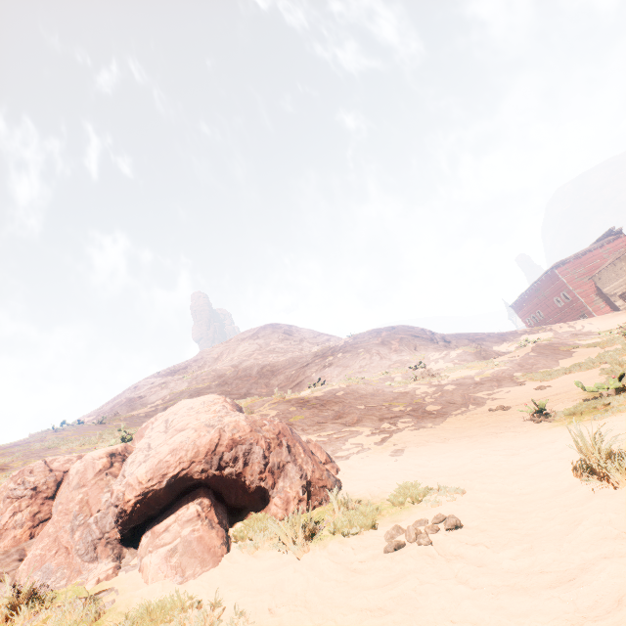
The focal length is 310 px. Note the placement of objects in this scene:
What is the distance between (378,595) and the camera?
2.56m

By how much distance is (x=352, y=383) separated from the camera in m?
14.0

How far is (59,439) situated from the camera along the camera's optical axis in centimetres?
1216

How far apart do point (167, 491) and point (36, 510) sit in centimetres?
257

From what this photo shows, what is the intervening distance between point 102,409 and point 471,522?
112 feet

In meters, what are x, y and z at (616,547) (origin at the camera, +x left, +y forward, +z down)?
(-2.01, 2.07, 1.55)

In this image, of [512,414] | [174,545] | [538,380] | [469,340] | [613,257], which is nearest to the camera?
[174,545]

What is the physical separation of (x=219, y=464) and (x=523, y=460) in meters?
4.40

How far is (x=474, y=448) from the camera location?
222 inches

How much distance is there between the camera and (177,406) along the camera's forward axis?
6887mm

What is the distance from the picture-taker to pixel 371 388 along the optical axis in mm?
13523

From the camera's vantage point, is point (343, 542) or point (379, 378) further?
point (379, 378)

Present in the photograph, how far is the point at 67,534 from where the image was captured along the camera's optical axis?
4.35 meters

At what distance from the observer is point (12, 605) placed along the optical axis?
136 inches

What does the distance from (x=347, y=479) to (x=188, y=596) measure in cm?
313

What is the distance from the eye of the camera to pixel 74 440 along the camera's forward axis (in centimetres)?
1216

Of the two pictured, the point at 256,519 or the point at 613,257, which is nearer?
the point at 256,519

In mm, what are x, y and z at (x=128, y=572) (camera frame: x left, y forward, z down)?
(2347, 3984, 3306)

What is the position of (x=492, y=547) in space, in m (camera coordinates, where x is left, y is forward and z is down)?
(-1.54, 2.68, 2.01)

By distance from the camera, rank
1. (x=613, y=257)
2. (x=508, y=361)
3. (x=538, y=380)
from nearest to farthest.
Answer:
(x=538, y=380) → (x=508, y=361) → (x=613, y=257)

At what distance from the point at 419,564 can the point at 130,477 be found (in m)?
4.05

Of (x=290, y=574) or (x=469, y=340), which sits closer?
(x=290, y=574)

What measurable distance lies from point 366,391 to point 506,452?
26.6 ft
